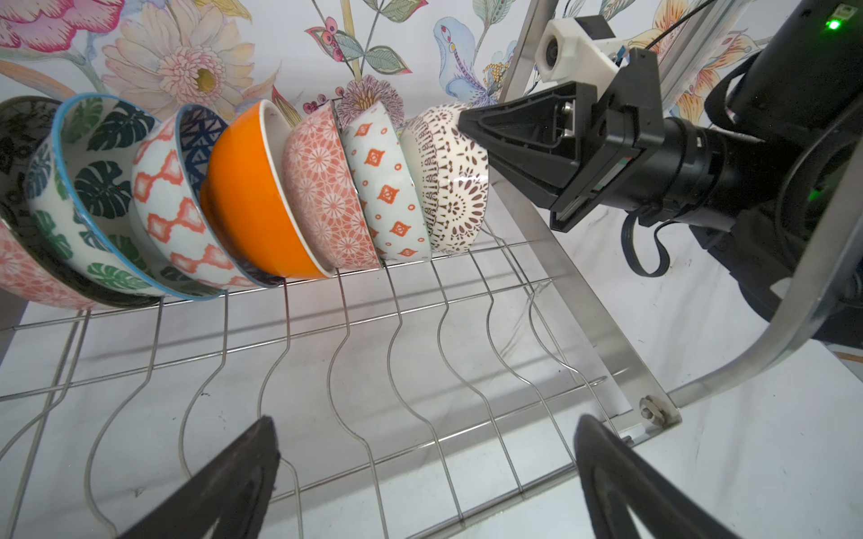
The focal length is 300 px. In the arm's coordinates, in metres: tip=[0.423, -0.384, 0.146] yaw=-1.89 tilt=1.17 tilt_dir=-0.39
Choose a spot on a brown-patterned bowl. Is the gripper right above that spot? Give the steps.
Brown-patterned bowl: at (455, 187)
Spot straight below the gripper: (390, 486)
Offset right in the image ≈ 0.023 m
Offset up in the image ≈ 0.143 m
Image right, in the arm's axes = (cos(yaw), sin(yaw)) = (cos(-1.89), sin(-1.89)) = (-0.314, -0.949)
Image up, in the arm's axes = (-sin(yaw), cos(yaw)) = (0.949, -0.314)
Move = offset right * image right + offset up * image up = 0.023 * (-0.314, -0.949) + 0.143 * (0.949, -0.314) = (0.128, -0.067) m
Goal = tip + move = (0.423, -0.384) + (0.128, -0.067) = (0.551, -0.451) m
Distance to move = sqrt(0.128^2 + (-0.067)^2) = 0.144 m
Lined up (within 0.02 m)? 0.144 >= 0.02, so no
